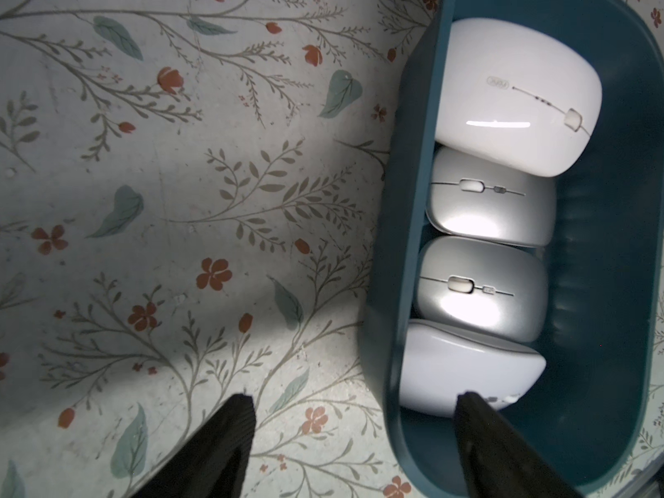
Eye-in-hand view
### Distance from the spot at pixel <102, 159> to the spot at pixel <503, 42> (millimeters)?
200 millimeters

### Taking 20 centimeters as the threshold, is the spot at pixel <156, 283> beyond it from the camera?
no

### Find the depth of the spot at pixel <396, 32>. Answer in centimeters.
The depth is 17.7 centimeters.

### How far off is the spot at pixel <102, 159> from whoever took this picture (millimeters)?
I'd estimate 138 millimeters.

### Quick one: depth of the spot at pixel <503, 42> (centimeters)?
Looks like 13.2 centimeters.

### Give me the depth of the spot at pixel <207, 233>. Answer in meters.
About 0.149 meters.

